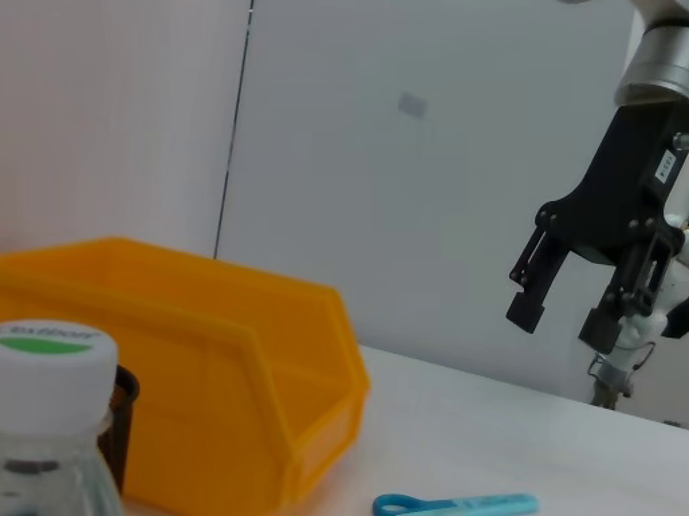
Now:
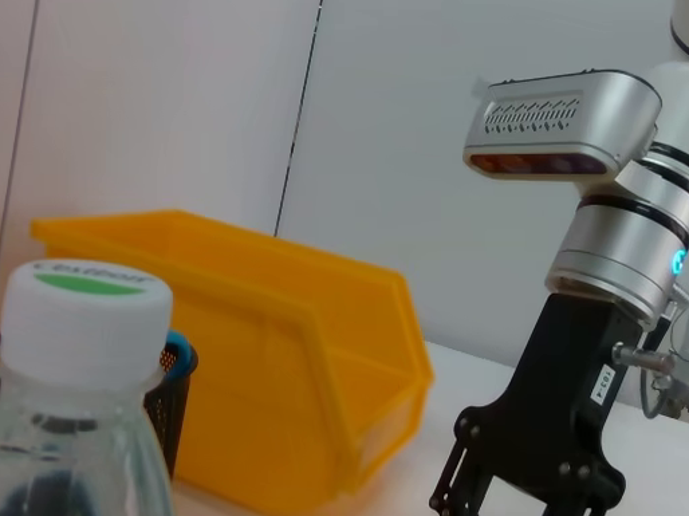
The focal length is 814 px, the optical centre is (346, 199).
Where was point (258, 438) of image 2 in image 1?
[204, 456]
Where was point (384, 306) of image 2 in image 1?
[320, 321]
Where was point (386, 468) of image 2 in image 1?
[329, 474]
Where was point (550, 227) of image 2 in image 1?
[477, 232]
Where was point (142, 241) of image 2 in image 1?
[84, 271]
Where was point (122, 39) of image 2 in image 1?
[55, 74]
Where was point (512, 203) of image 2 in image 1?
[441, 211]
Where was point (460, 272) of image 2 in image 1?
[395, 279]
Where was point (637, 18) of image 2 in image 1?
[548, 33]
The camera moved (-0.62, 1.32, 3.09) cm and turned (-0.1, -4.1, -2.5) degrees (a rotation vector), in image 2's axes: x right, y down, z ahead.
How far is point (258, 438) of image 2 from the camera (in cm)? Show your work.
Match in image 1: (204, 456)
Lens distortion: small
Corrected for the turn = (204, 456) rotated by (0.1, 4.1, 2.5) degrees = (253, 447)
Disparity in y = 447 - 438 = 9 px, too small to triangulate
Depth by eye ~ 42.3 cm
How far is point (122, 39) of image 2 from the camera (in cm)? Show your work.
Match in image 1: (55, 74)
Lens distortion: small
Corrected for the turn = (55, 74) rotated by (0.1, 4.1, 2.5) degrees = (125, 64)
Disparity in y = 64 - 39 = 25 px
Pixels from centre = 64 - 199 = -135 px
Depth = (focal length * move down - pixels from centre * move ahead) / disparity = (814 * 1.32 - (-135) * 3.09) / 25 = (1074.48 - (-417.15)) / 25 = 1491.63 / 25 = 59.7 cm
